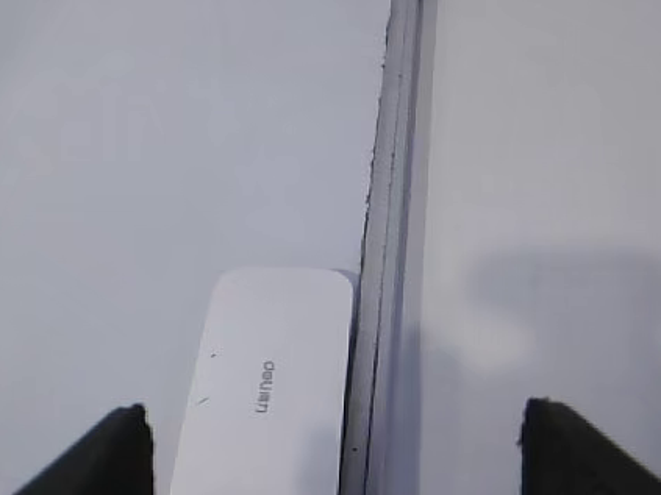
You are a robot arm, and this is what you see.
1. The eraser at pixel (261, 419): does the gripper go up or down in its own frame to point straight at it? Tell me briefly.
Shift down.
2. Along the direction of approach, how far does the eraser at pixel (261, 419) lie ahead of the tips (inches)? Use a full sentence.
For the fingertips to be even with the eraser at pixel (261, 419), the arm must advance 5.8 inches.
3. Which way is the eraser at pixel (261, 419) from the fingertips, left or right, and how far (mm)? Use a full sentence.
In the left-right direction, the eraser at pixel (261, 419) is displaced from the claw by 24 millimetres left.
